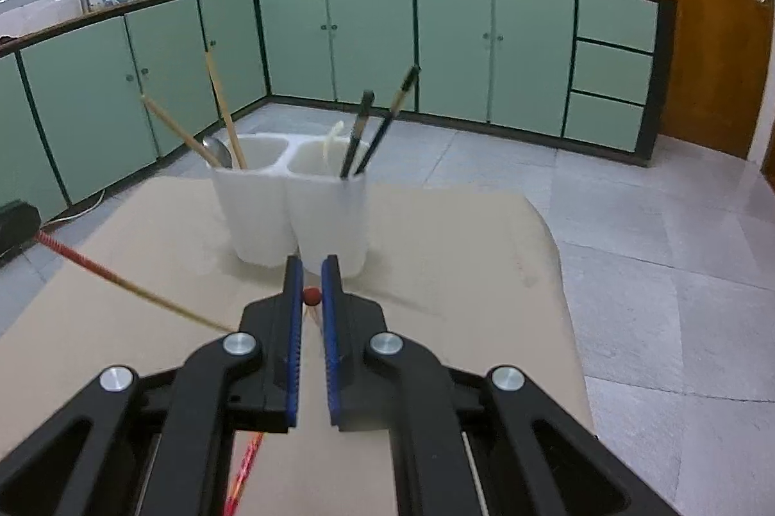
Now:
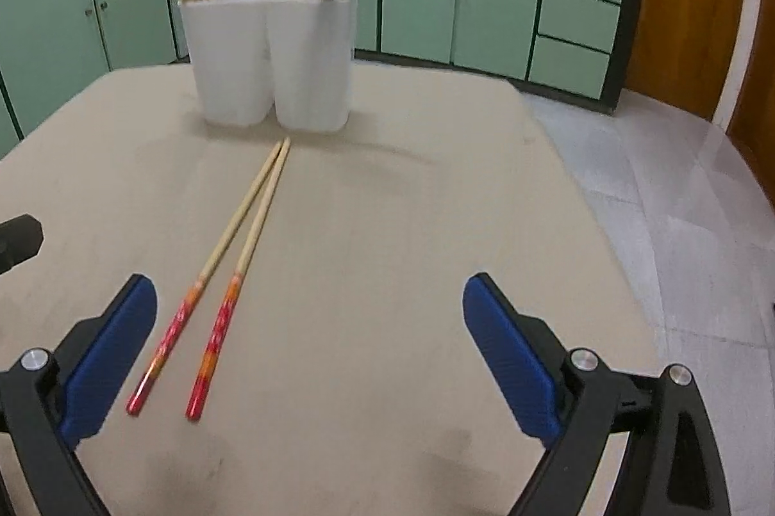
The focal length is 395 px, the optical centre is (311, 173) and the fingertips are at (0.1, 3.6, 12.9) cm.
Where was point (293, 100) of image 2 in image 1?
[315, 251]
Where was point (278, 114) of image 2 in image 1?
[302, 260]
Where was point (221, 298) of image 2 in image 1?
[248, 441]
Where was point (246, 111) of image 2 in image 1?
[273, 254]
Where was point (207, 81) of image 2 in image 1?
[237, 230]
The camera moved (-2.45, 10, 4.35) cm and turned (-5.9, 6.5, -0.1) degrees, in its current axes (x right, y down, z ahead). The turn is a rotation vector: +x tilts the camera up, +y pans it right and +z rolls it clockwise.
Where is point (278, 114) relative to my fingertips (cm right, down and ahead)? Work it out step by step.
Match in image 1: (302, 260)
Lens distortion: small
Corrected for the turn = (302, 260) rotated by (5.9, -6.5, 0.1) degrees = (257, 219)
Parallax in y = 219 - 114 = 105 px
Pixels from centre = 219 - 173 = 46 px
Depth = (focal length * move down - pixels from centre * move ahead) / parallax = (395 * 10 - 46 * 4.35) / 105 = (3950 - 200.1) / 105 = 3749.9 / 105 = 35.7 cm
Right of the camera = (x - centre x) * depth / focal length = (278 - 311) * 35.7 / 395 = -3.0 cm
Down from the camera = (y - centre y) * depth / focal length = (114 - 173) * 35.7 / 395 = -5.3 cm
Offset = (right, down, depth) - fingertips = (-3.0, -5.3, 35.7) - (0.1, 3.6, 12.9) = (-3.1, -8.9, 22.8) cm
Between the fingers? no
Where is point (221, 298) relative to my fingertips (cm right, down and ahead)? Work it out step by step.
Match in image 1: (248, 441)
Lens distortion: too large to triangulate
Depth by eye ≈ 20.7 cm
Right of the camera ≈ -5.0 cm
Down from the camera ≈ 6.9 cm
Offset = (right, down, depth) - fingertips = (-5.0, 6.9, 20.7) - (0.1, 3.6, 12.9) = (-5.1, 3.3, 7.8) cm
Between the fingers? no
